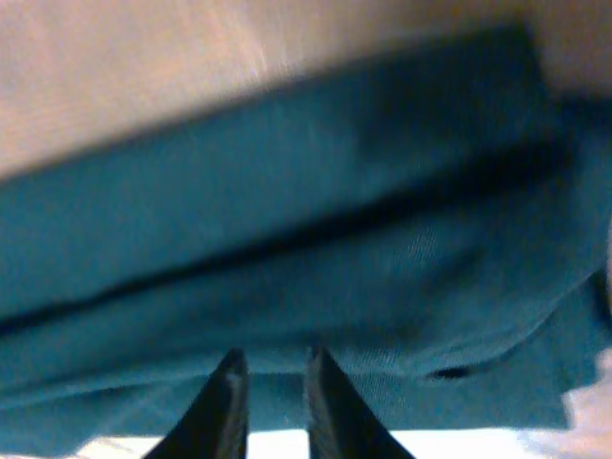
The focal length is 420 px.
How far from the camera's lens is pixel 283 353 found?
0.183 metres

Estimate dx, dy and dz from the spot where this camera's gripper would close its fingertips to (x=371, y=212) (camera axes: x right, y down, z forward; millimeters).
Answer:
(33, -41, 68)

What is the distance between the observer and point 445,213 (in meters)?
0.156

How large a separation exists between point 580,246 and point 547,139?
3.8cm

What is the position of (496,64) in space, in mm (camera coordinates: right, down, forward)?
(61, -53, 137)

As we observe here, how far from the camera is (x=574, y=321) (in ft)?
0.519

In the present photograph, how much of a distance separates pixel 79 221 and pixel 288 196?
0.353 ft

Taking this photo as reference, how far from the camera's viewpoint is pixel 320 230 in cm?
17.1

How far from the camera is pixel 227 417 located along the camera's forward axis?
0.206 feet

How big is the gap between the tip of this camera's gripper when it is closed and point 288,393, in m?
0.109

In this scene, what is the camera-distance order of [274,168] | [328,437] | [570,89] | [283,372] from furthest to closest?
1. [283,372]
2. [274,168]
3. [570,89]
4. [328,437]

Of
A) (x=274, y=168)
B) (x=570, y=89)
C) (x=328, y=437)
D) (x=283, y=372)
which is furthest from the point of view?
(x=283, y=372)

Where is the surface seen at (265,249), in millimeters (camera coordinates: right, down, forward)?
(-18, 9, 179)

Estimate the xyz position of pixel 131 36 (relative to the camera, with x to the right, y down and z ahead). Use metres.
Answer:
(-0.071, -0.079, 0.162)

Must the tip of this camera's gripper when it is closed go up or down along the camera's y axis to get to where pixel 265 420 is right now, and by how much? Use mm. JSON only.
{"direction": "down", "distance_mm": 58}

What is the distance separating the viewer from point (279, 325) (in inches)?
7.15

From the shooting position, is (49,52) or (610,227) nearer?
(610,227)

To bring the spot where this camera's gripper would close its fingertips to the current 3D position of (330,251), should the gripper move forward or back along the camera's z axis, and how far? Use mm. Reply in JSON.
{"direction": "forward", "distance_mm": 77}

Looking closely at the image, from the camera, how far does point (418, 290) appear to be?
0.537 ft

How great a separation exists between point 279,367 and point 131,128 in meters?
0.125

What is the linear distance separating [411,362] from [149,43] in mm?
166

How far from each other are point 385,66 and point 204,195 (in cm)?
8.8

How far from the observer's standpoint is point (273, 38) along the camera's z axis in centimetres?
15.1

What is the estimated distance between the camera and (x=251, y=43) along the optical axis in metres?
0.153

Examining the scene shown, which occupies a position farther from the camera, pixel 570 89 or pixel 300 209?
pixel 300 209

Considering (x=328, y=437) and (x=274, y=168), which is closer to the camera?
(x=328, y=437)

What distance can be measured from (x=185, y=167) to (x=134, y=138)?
0.090 ft
